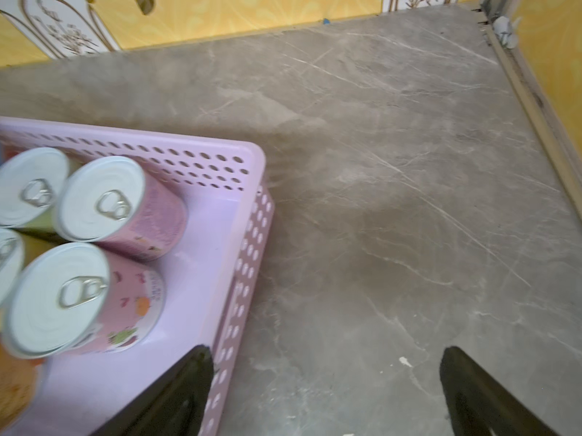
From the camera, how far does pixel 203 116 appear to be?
0.339m

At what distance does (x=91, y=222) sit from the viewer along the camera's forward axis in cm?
22.6

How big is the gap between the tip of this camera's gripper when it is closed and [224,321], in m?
0.082

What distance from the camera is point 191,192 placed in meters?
0.291

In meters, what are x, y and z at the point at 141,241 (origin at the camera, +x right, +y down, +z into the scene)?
(-0.131, 0.020, 0.237)

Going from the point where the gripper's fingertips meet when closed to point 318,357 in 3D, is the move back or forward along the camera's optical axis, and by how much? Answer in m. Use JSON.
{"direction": "forward", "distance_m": 0.112}

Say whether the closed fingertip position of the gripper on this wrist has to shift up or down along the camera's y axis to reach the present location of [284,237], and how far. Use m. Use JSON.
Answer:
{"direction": "up", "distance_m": 0.033}

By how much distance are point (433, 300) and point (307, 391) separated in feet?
0.423

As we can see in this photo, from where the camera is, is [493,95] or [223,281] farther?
[493,95]

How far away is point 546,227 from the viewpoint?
0.675ft

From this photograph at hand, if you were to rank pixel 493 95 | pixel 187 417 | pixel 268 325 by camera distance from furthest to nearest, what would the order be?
pixel 493 95 → pixel 268 325 → pixel 187 417

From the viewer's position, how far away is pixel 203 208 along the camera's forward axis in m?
0.281

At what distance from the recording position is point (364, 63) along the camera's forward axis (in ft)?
1.068

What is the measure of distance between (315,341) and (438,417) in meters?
0.107

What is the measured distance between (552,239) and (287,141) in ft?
0.936

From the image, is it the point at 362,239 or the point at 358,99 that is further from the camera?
the point at 358,99

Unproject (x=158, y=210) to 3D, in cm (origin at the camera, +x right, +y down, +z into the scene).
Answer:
(-11.6, -0.6, 23.4)

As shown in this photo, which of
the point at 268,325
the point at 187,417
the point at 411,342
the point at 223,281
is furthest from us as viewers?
the point at 268,325

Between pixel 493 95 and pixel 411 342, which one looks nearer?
pixel 411 342

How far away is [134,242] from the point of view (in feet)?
0.770

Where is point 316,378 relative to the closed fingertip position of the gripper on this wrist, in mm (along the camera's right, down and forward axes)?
(10, 72, 107)

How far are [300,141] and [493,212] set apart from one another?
0.711 ft

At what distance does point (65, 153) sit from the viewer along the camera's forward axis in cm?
25.9

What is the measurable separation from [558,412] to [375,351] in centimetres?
13.7

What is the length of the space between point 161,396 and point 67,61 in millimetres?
552

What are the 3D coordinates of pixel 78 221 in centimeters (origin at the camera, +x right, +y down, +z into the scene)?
(-17.5, 0.2, 22.8)

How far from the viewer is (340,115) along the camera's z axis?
299 mm
